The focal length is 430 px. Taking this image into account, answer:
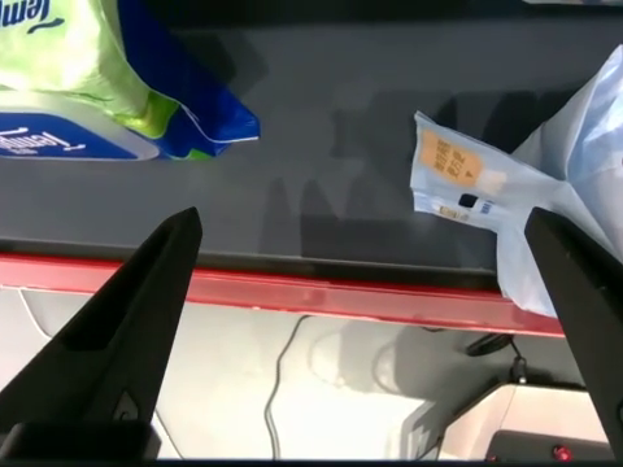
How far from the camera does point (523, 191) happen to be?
0.13m

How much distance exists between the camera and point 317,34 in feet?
0.79

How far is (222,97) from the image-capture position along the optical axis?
240 mm

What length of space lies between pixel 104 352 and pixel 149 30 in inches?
5.87

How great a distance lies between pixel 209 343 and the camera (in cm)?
116.2

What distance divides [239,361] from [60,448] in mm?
1140

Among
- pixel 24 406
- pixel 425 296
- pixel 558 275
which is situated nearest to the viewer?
pixel 24 406

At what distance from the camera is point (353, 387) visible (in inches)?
42.73

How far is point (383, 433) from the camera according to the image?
3.510ft

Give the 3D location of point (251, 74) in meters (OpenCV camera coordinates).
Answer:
(-0.034, -0.090, 0.244)

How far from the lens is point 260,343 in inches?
44.67

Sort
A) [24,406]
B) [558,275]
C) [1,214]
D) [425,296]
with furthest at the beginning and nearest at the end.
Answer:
1. [1,214]
2. [425,296]
3. [558,275]
4. [24,406]

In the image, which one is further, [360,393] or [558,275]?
[360,393]

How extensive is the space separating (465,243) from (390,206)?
4.1 centimetres

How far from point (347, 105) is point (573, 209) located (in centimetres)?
14.3

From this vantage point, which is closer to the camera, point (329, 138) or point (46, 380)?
point (46, 380)

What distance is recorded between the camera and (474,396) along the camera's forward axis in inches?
40.15

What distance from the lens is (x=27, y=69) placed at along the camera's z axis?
0.16 meters

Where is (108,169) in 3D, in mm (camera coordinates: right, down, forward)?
(-117, -37, 252)

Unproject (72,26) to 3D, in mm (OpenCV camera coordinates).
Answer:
(-82, -71, 150)

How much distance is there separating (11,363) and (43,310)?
17.4 centimetres

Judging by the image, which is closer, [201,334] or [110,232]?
[110,232]

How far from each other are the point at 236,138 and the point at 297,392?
3.271 feet
